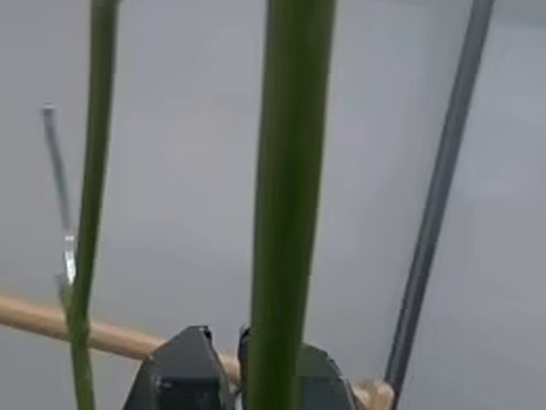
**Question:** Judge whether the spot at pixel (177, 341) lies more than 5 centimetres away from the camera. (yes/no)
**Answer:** Yes.

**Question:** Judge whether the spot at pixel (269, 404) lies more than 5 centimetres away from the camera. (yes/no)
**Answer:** Yes.

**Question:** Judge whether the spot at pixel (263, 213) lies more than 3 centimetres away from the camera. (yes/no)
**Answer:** Yes.

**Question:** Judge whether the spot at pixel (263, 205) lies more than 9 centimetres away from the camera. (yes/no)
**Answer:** No.

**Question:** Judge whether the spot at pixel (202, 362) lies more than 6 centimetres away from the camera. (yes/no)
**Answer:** Yes.

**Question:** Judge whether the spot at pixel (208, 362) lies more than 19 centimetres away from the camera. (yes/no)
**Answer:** No.

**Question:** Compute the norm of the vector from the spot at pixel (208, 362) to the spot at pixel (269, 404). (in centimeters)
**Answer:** Approximately 1.4 centimetres.

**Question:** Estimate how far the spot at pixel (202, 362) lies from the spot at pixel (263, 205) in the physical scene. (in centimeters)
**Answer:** Approximately 2.3 centimetres.

